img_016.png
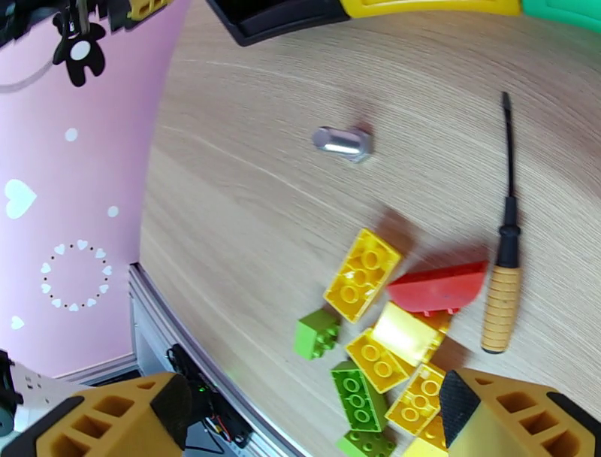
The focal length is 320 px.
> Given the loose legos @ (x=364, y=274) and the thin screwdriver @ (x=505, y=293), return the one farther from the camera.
The loose legos
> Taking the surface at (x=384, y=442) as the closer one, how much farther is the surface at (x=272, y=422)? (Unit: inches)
4.3 inches
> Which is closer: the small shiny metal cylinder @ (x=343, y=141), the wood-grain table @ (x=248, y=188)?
The small shiny metal cylinder
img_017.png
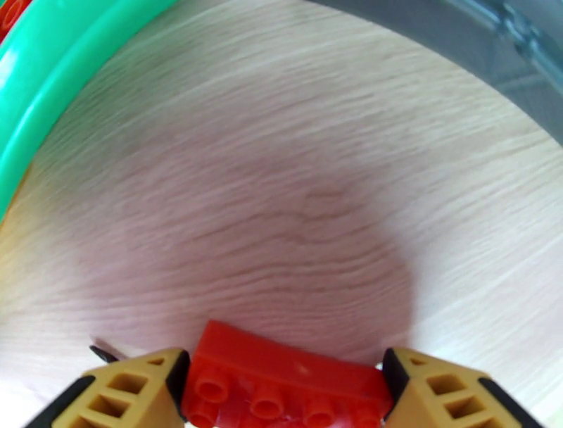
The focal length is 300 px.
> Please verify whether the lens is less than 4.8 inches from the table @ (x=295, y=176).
Yes
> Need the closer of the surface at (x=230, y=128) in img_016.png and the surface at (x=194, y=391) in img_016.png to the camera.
The surface at (x=230, y=128) in img_016.png
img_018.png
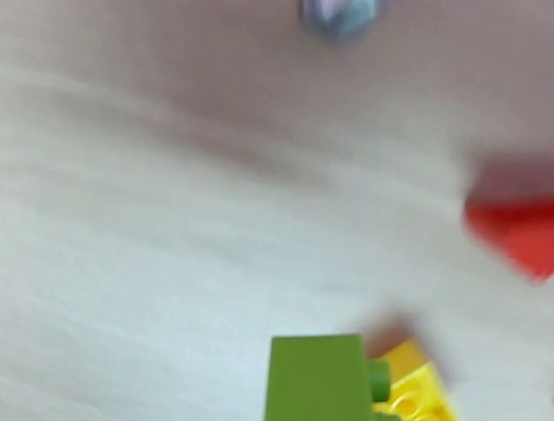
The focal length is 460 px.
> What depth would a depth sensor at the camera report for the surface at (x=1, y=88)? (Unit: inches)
5.4 inches
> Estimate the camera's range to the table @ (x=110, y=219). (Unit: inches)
6.1 inches
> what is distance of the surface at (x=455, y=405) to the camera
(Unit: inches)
7.6 inches
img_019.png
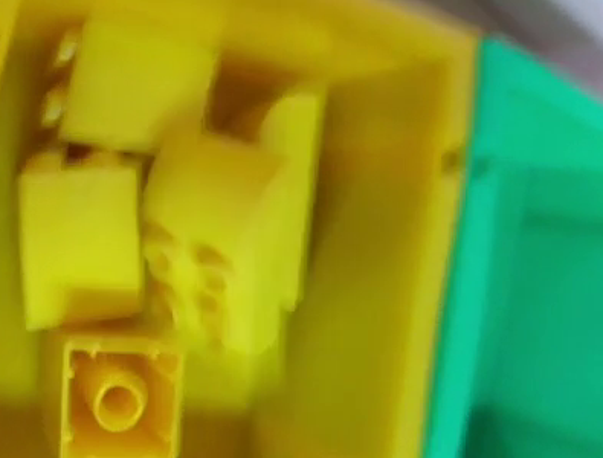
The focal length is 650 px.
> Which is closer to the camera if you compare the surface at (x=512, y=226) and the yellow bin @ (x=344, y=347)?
The yellow bin @ (x=344, y=347)
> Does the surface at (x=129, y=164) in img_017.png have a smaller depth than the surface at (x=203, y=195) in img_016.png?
Yes
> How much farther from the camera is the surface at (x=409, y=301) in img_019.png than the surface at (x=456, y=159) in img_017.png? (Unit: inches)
3.1 inches
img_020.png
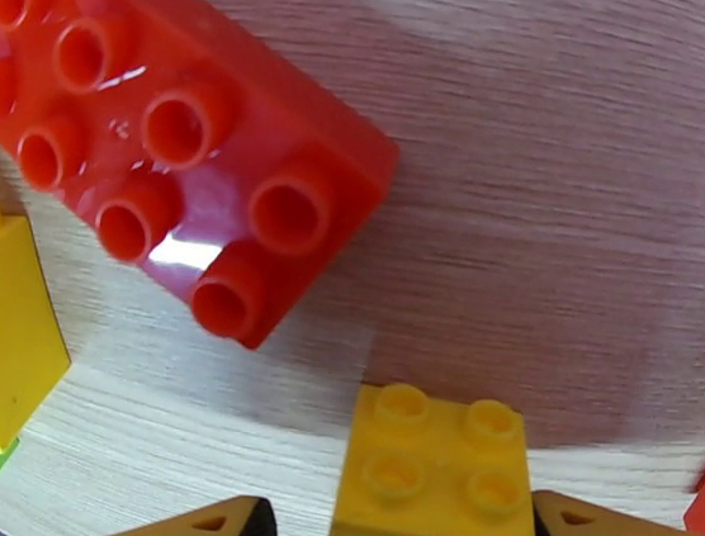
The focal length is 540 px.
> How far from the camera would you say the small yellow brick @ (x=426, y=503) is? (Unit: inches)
2.9 inches
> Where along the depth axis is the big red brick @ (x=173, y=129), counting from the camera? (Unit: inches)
2.3 inches
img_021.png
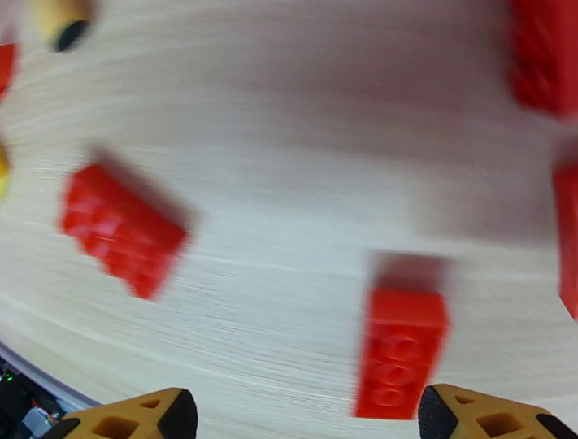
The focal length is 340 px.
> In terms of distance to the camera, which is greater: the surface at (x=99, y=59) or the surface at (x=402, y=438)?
The surface at (x=402, y=438)
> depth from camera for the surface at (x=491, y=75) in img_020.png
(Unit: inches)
2.7 inches
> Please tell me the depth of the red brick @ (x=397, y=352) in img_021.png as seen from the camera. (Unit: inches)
4.7 inches
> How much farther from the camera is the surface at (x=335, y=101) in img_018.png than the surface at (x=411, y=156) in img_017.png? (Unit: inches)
2.9 inches
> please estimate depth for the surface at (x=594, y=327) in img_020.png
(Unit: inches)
3.3 inches
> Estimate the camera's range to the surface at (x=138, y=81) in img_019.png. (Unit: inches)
6.3 inches
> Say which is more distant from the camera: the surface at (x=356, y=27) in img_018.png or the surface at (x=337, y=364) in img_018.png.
The surface at (x=356, y=27) in img_018.png
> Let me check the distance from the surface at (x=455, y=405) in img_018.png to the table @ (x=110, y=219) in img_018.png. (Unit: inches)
6.8 inches
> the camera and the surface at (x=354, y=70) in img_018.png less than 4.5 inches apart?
No
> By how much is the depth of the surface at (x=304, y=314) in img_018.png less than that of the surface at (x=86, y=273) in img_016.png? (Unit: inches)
13.0 inches
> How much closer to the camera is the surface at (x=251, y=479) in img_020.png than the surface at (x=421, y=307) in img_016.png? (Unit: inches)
2.5 inches
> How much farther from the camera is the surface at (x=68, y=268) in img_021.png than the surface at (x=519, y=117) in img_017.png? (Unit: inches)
4.1 inches
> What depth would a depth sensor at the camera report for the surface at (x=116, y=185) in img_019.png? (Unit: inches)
6.2 inches
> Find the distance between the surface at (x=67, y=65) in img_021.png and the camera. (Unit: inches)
4.9 inches
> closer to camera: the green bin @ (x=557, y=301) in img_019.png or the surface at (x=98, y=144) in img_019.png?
The surface at (x=98, y=144) in img_019.png
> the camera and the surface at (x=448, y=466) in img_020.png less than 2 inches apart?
No
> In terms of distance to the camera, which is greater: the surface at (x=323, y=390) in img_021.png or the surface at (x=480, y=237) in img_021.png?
The surface at (x=323, y=390) in img_021.png
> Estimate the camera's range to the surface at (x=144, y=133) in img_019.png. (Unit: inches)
6.4 inches
